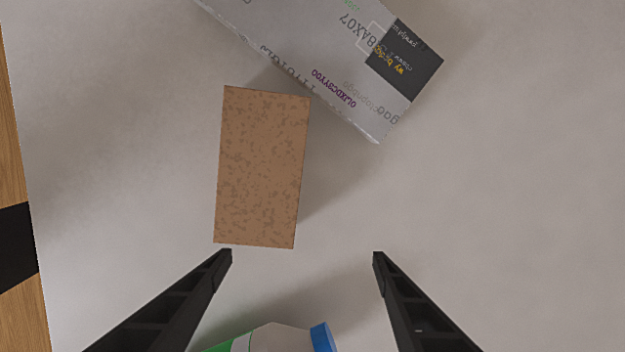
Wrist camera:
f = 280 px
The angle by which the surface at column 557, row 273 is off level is 0 degrees.
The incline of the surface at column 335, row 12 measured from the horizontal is 0 degrees.
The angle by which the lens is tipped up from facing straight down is 11 degrees.
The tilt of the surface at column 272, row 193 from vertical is 90 degrees.
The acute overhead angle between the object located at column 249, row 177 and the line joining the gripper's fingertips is 83 degrees.
